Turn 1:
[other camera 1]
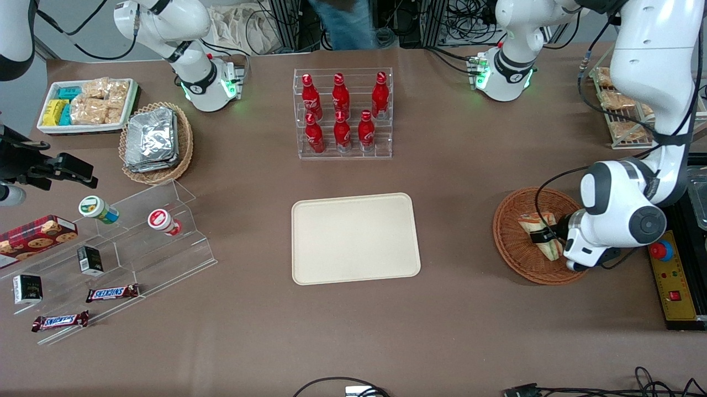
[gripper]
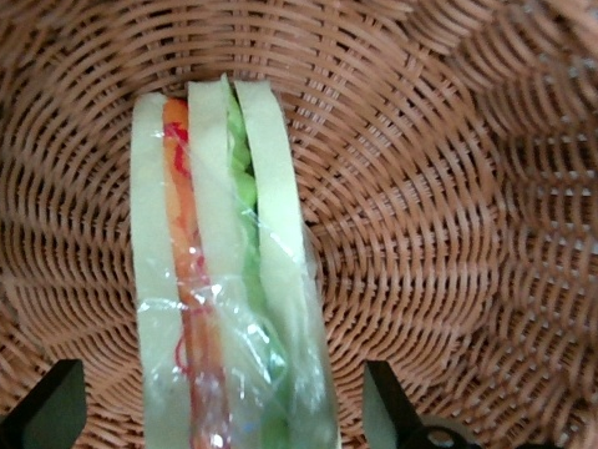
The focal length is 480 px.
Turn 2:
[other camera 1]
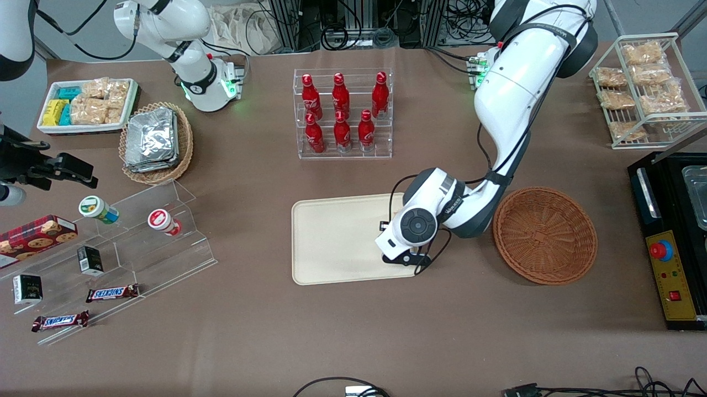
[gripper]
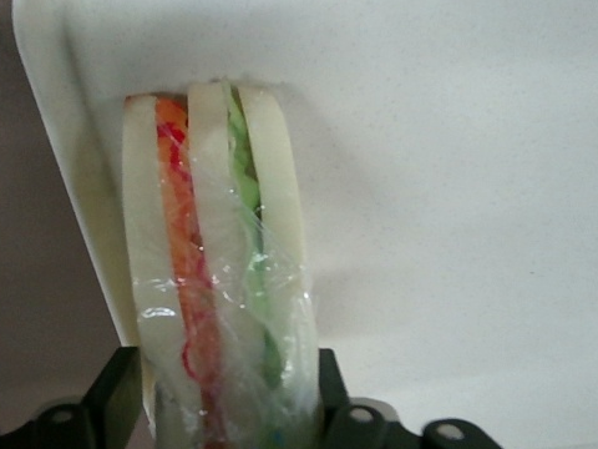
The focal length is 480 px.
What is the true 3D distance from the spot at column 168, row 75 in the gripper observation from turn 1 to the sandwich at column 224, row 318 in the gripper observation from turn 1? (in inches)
Just about 3.6 in.

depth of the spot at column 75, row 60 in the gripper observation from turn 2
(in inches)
5.7 in from the camera.

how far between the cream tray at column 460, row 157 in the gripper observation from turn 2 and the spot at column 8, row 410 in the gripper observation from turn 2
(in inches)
I get 8.8 in.

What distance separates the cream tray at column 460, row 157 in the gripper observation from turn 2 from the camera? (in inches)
Its depth is about 6.9 in.

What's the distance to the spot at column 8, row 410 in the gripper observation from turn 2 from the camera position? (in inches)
The camera is 8.4 in from the spot at column 8, row 410 in the gripper observation from turn 2.

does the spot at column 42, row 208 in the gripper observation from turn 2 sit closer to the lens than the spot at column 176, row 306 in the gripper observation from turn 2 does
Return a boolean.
false

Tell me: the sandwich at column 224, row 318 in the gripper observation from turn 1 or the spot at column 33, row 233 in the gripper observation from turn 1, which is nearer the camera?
The sandwich at column 224, row 318 in the gripper observation from turn 1 is closer.

